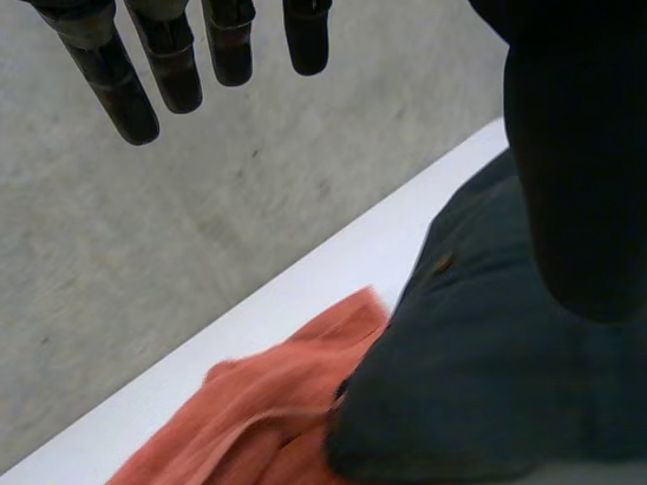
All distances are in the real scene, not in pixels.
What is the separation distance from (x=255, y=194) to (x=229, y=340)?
0.701 feet

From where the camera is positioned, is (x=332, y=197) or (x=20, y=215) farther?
(x=332, y=197)

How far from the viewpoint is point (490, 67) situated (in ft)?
3.015

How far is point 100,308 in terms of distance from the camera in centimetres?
55.1

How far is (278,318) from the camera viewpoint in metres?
0.546

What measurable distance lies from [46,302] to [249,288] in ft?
0.820

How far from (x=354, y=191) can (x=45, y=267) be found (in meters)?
0.446

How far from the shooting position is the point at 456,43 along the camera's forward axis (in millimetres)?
863

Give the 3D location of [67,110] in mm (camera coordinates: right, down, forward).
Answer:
(-291, -151, 523)

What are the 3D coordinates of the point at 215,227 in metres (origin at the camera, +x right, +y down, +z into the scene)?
(-0.146, -0.021, 0.625)

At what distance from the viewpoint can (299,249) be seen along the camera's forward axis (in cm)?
69.8

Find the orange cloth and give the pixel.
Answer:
(260, 444)

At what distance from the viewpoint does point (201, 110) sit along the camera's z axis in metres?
0.609

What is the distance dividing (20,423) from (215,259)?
288 mm

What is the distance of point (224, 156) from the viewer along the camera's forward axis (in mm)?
629

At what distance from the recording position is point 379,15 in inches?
30.00

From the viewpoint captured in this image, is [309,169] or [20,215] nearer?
[20,215]
